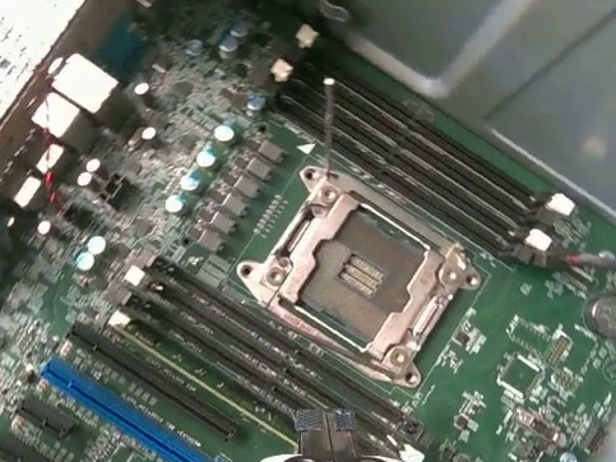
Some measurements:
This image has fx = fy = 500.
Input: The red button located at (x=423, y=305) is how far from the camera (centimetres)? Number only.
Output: no red button in view
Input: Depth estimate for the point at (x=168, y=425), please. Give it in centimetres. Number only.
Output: 23.2
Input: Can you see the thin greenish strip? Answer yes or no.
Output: yes
